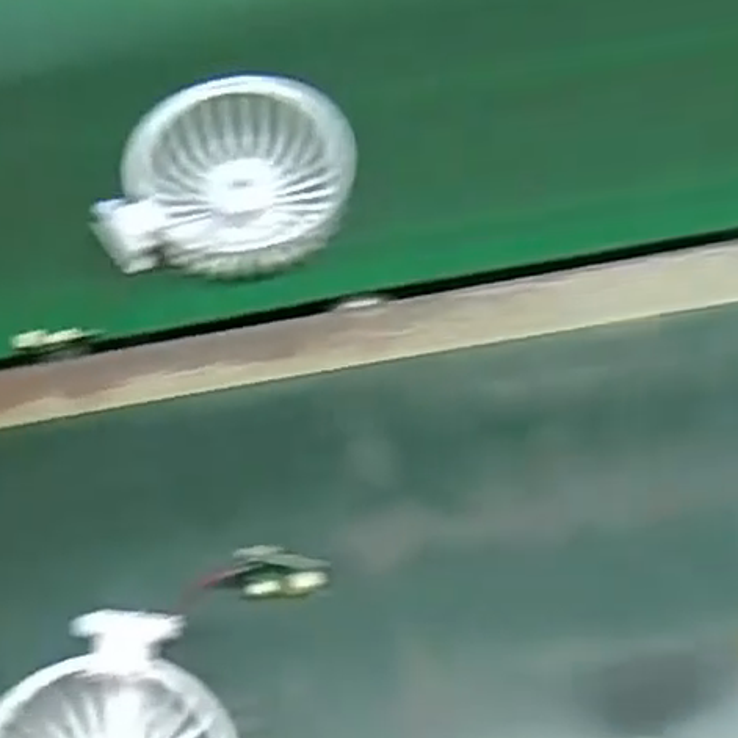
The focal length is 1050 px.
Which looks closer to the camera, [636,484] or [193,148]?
[636,484]

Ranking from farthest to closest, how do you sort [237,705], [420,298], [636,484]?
[420,298] → [636,484] → [237,705]

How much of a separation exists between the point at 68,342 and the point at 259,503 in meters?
0.109

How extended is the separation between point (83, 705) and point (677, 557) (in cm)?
22.2

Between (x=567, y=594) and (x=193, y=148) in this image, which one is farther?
(x=193, y=148)

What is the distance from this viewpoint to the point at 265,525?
1.324 feet

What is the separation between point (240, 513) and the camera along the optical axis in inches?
15.93

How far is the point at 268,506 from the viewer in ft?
1.332

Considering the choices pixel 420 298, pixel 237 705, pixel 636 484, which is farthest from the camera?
pixel 420 298

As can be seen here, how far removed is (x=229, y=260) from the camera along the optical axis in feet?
1.470

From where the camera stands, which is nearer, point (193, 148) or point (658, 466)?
point (658, 466)

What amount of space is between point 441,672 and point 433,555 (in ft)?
0.145

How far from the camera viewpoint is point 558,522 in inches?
15.84

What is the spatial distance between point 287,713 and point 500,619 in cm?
8.6

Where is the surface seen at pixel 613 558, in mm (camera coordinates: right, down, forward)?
(89, 71, 393)

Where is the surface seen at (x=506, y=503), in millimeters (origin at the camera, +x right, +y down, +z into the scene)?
(52, 52, 407)

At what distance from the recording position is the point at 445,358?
16.86 inches

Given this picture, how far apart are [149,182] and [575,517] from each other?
8.86 inches

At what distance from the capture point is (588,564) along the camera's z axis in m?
0.393

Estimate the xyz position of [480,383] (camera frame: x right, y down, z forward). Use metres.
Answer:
(0.043, 0.006, 0.424)

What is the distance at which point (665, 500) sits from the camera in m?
0.403

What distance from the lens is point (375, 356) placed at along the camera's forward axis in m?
0.433
